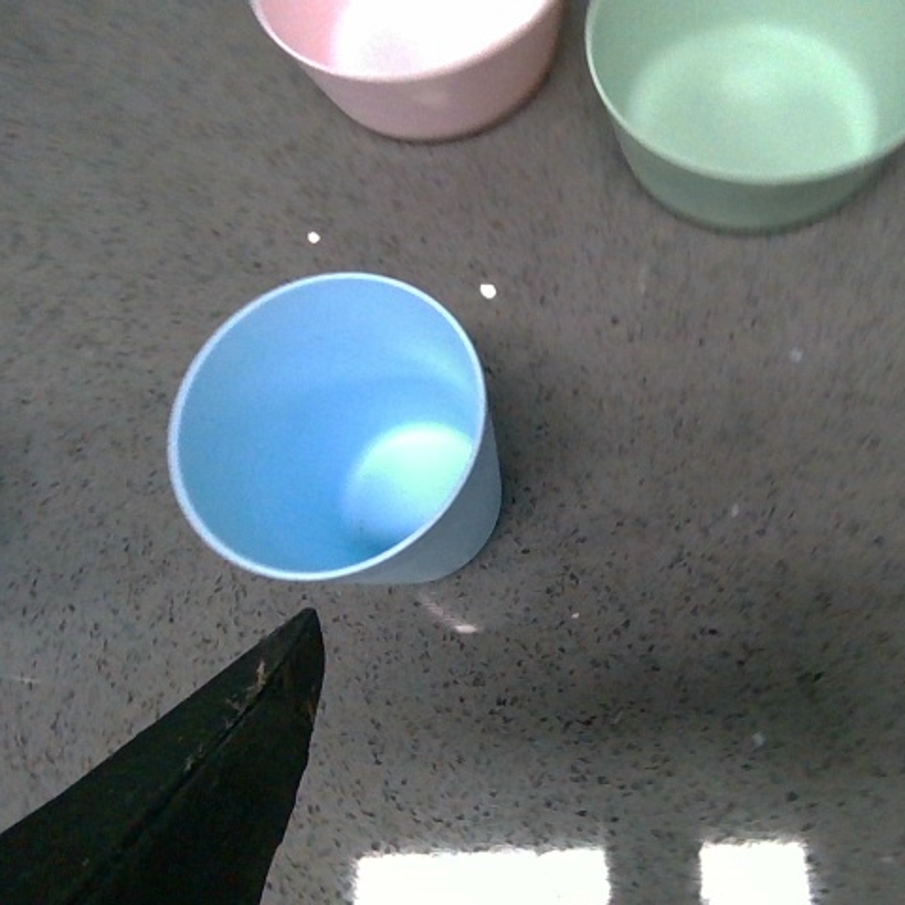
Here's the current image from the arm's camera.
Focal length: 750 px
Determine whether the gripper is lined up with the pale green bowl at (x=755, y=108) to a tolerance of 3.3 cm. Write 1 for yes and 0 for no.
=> 0
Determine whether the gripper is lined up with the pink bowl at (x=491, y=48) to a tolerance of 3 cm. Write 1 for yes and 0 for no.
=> 0
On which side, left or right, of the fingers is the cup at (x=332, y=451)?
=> left
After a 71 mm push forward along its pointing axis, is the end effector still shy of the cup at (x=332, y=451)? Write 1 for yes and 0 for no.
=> 1
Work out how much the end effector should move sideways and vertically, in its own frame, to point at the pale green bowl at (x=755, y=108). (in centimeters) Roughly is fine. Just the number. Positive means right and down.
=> 7, -4
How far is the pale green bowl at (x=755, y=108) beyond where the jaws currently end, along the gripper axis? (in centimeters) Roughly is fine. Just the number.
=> 24
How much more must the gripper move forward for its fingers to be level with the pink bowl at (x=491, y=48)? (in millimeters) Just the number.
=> 218
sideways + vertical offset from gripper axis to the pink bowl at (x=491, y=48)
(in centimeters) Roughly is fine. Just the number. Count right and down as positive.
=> -3, -6
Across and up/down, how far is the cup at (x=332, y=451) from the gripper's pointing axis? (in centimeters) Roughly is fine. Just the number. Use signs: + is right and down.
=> -8, 5
